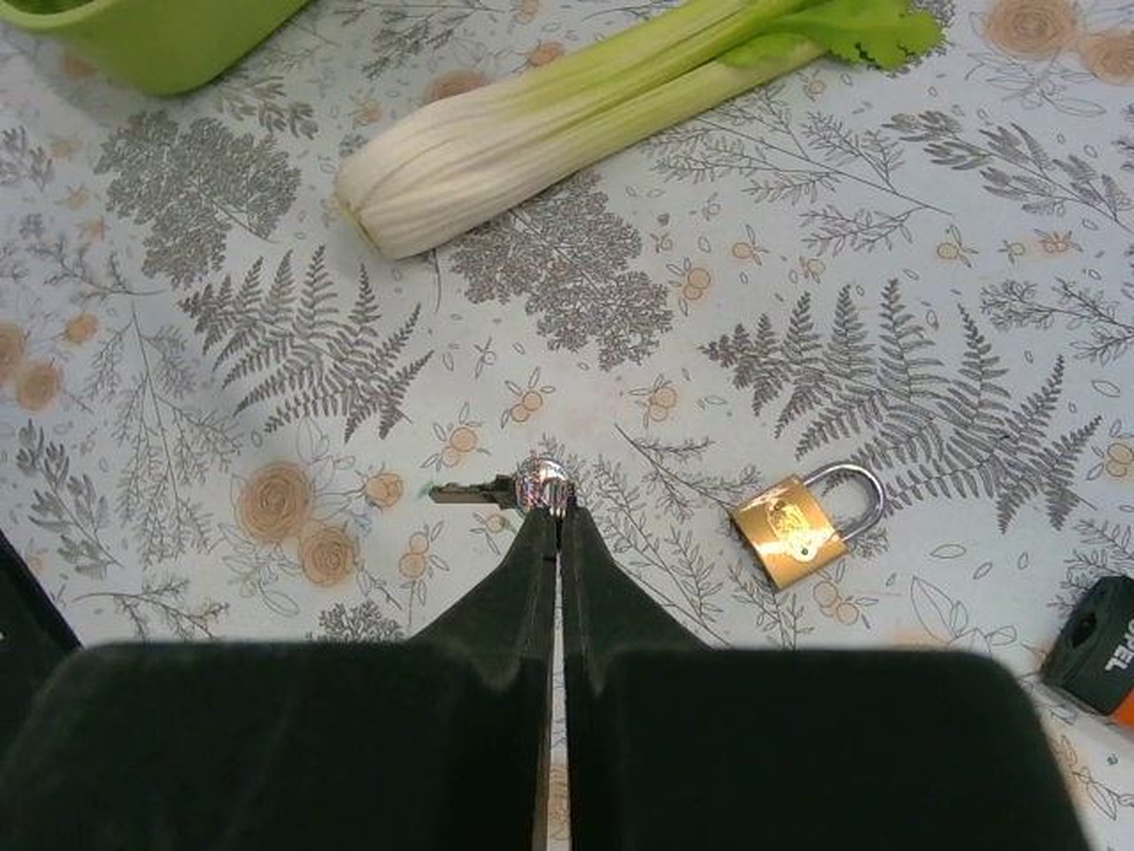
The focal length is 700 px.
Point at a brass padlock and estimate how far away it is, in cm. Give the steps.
Position in the image: (785, 523)
Endpoints: (755, 551), (877, 480)
Span in the image = sqrt((877 - 755)**2 + (551 - 480)**2) = 141 px
True span ~ 5.7 cm
Distance = focal length * true span / span in the image = 700 * 5.7 / 141 = 28.3 cm
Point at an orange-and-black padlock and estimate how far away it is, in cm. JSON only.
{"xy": [1088, 665], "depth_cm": 22.8}
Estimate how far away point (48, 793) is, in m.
0.030
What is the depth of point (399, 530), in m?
0.317
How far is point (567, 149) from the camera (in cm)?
33.4
